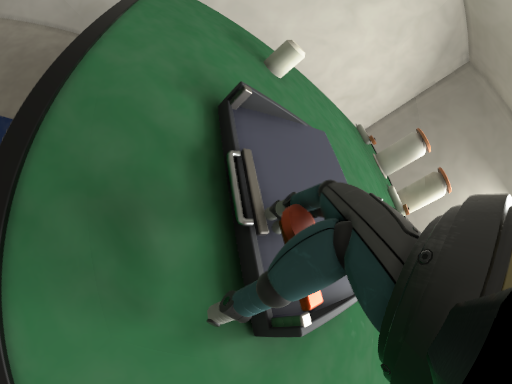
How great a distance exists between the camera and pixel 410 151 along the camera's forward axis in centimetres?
101.1

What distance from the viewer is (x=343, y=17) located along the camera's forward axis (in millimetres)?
1253

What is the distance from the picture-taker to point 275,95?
431 millimetres

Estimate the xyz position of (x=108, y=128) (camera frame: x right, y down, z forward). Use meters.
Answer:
(-0.120, -0.052, 0.142)

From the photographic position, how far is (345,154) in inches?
24.44

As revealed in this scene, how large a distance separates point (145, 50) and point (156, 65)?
3.5 centimetres

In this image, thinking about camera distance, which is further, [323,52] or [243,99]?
[323,52]

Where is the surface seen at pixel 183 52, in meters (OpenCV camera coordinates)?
(-0.111, -0.213, 0.268)

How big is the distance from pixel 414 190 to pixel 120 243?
1320 millimetres

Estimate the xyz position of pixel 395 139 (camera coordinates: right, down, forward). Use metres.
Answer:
(1.828, -0.688, 2.357)

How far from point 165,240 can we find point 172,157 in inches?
2.95

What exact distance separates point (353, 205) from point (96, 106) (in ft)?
0.66

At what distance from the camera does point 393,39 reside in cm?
141.6

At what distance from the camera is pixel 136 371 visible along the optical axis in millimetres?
82

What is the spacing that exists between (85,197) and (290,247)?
13.0cm

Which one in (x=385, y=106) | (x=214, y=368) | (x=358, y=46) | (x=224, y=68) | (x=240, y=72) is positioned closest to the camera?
(x=214, y=368)

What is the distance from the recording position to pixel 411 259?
41mm

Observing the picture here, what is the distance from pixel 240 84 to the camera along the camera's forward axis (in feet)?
0.75

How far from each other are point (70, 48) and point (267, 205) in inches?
10.42

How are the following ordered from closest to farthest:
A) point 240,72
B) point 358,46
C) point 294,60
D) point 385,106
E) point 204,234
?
point 204,234
point 240,72
point 294,60
point 358,46
point 385,106

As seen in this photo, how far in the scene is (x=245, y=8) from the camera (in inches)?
45.23

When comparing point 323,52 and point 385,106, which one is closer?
point 323,52
